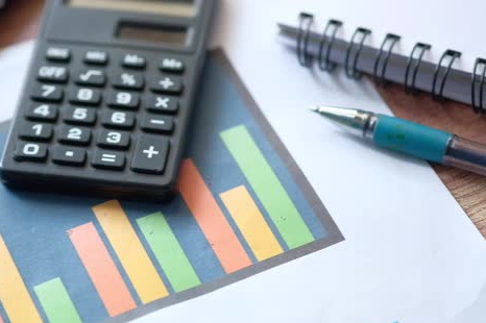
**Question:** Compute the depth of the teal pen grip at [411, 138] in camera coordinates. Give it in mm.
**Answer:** 452 mm

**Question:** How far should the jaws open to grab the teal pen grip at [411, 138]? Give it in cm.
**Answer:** 1.2 cm

